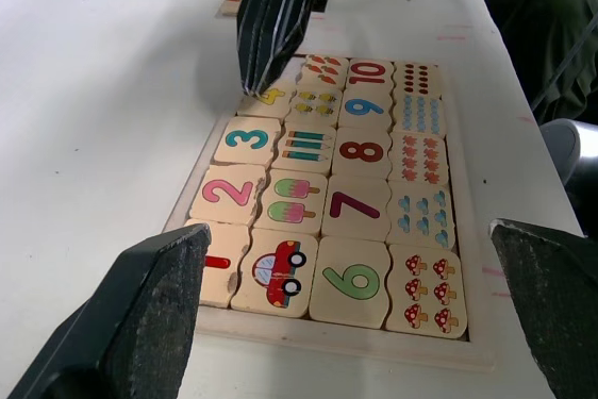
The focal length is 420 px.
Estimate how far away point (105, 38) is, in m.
0.292
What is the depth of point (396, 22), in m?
0.318
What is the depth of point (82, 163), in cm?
20.4
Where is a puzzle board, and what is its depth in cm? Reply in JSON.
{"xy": [329, 279], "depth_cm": 16.0}
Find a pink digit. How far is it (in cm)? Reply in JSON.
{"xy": [239, 196], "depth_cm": 18.9}
